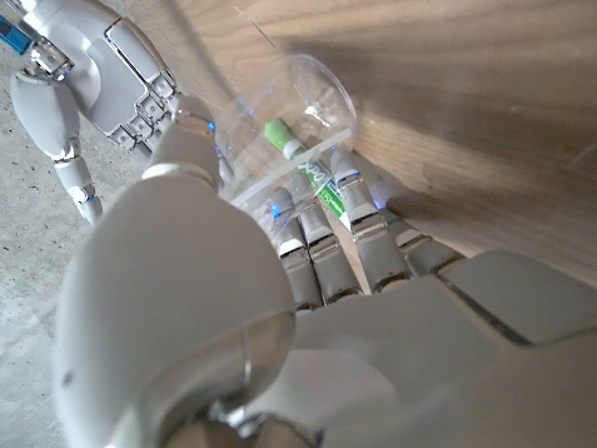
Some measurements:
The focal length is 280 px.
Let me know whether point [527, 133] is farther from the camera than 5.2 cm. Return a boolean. true
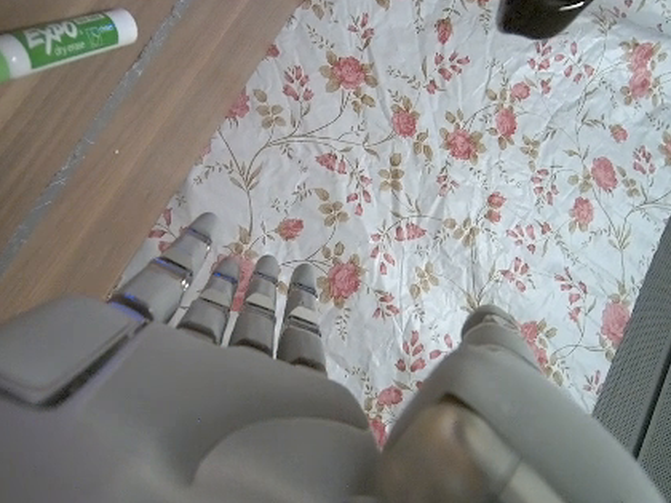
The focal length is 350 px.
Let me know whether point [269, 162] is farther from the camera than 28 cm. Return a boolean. true
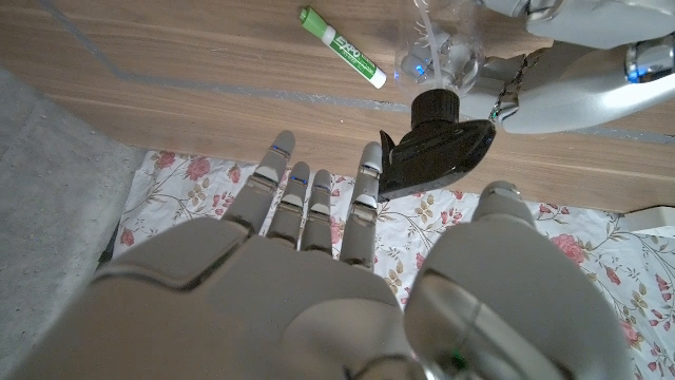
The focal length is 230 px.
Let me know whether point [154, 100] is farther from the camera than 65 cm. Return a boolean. false
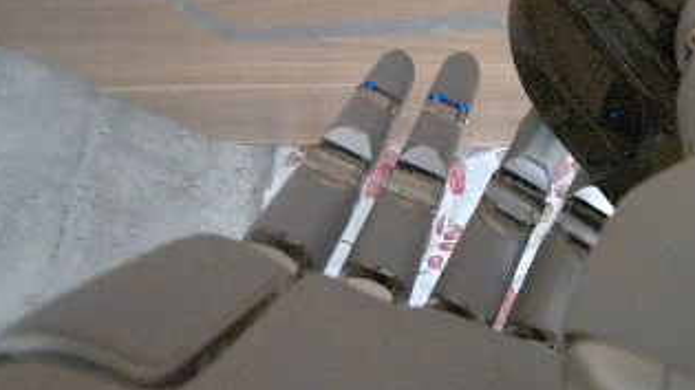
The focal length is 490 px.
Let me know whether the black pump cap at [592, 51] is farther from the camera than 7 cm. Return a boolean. true
